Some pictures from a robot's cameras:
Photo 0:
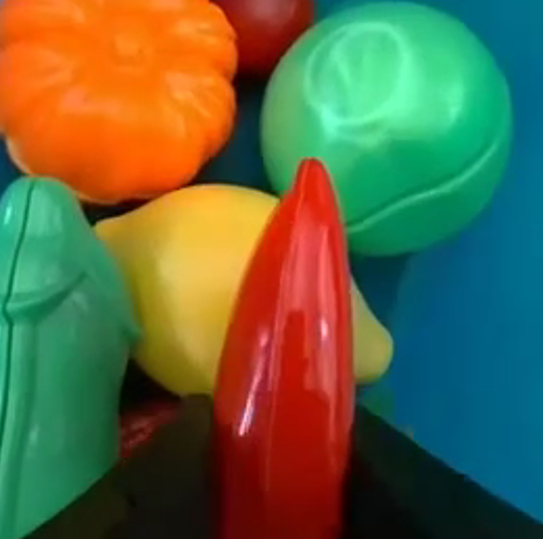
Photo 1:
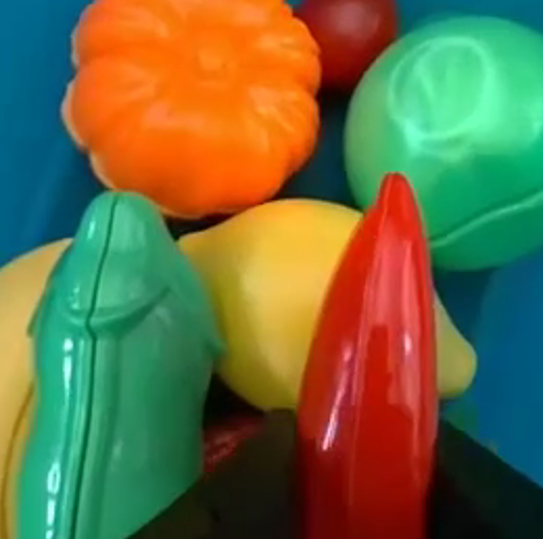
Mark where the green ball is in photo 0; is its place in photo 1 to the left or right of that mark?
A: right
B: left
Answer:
A: right
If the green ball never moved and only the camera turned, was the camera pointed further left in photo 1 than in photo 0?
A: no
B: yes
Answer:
B: yes
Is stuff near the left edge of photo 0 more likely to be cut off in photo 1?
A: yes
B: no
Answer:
B: no
